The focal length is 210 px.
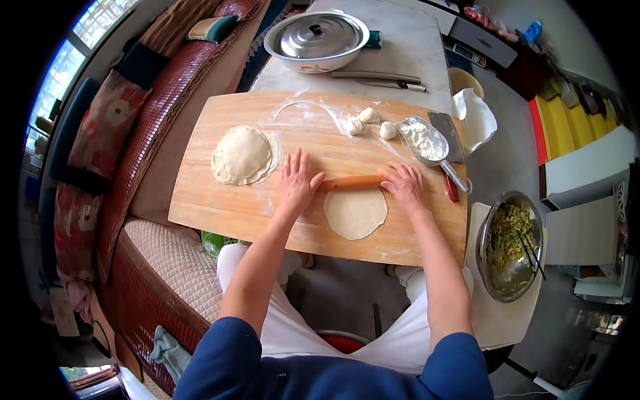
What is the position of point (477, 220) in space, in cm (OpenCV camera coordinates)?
(46.3, 3.6, 53.0)

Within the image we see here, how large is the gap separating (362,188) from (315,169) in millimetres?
132

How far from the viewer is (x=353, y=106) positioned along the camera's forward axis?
579 millimetres

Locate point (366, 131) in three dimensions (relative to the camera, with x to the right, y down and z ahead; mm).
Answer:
(100, -224, 556)

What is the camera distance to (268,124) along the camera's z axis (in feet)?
1.90

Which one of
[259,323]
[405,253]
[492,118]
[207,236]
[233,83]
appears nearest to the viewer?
[259,323]

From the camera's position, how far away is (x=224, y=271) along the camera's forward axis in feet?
1.51

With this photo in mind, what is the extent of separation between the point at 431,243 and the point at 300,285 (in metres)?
0.71

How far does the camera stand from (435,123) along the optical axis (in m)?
0.55

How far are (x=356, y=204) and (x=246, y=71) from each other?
1.13 meters

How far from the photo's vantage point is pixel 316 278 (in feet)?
3.08

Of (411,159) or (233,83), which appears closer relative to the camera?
(411,159)

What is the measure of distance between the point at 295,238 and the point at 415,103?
1.874ft

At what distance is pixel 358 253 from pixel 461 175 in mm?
392

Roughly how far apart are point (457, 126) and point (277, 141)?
1.942 feet

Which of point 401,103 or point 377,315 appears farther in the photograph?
point 377,315

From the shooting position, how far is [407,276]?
68.0cm

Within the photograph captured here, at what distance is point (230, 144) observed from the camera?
535mm

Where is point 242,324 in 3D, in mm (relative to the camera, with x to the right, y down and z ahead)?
(-131, 171, 249)

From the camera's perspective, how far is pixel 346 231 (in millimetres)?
514

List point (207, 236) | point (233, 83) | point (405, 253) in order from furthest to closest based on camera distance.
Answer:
point (233, 83) → point (207, 236) → point (405, 253)

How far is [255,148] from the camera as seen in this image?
0.54 metres

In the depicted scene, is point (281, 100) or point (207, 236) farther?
point (207, 236)
